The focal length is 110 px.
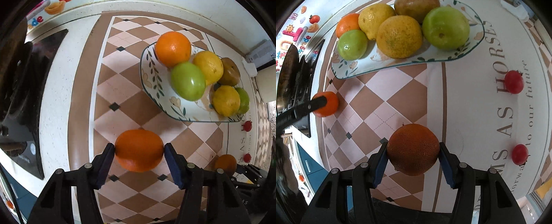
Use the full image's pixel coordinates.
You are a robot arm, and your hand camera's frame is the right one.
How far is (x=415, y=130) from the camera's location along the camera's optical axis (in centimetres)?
9.9

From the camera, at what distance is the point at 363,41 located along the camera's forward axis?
0.389ft

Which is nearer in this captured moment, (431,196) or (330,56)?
(431,196)

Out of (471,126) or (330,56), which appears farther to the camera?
(330,56)

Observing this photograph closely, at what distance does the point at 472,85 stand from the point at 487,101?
2.9cm

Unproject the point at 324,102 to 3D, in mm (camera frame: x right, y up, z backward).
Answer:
(-147, 24, -131)

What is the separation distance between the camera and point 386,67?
0.12 meters

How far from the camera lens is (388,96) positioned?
147mm

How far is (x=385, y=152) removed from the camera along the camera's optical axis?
0.317ft

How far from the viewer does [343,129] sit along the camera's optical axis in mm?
178

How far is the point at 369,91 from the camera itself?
156 mm

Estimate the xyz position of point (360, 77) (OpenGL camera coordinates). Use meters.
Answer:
(-0.094, 0.070, -0.162)

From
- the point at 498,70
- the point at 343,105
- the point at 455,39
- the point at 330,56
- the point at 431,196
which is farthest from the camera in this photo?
the point at 330,56

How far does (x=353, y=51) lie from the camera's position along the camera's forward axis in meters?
0.12

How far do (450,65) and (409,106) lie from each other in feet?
0.26

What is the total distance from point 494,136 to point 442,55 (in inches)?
4.74

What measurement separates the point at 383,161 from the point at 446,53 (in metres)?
0.13

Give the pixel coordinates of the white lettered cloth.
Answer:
(474, 103)
